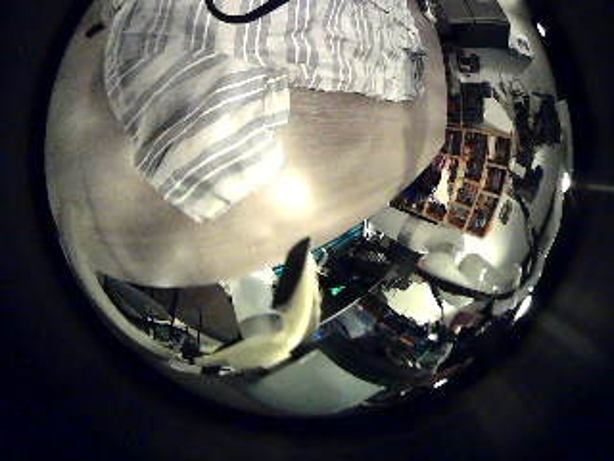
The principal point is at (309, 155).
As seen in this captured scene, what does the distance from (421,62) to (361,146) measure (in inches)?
13.79

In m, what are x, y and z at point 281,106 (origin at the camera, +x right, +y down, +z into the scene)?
(-0.029, -0.050, 0.143)

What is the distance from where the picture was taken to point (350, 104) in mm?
218

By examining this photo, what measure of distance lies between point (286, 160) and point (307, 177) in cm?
4.2

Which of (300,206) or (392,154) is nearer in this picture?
(300,206)

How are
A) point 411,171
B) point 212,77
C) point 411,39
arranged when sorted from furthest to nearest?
point 411,171 → point 411,39 → point 212,77

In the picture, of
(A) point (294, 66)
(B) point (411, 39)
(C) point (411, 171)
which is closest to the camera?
(A) point (294, 66)

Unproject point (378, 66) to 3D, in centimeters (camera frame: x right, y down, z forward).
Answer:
(13.3, -17.0, 23.3)

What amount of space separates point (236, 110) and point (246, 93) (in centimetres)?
2.0

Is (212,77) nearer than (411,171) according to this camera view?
Yes

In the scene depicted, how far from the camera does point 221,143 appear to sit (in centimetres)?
12.6

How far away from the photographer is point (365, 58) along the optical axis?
0.208 metres

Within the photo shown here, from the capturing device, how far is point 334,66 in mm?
170

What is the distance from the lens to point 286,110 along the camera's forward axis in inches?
5.78

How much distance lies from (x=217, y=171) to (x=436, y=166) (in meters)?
1.895

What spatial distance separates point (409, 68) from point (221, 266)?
0.572 m

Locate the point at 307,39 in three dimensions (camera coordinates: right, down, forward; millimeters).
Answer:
(-2, -145, 151)

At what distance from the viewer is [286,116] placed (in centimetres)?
14.8

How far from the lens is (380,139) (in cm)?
27.2

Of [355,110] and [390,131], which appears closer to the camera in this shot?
[355,110]

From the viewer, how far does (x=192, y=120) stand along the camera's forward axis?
0.112 m

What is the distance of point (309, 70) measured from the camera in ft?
0.518

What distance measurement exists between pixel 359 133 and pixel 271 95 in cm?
16.2
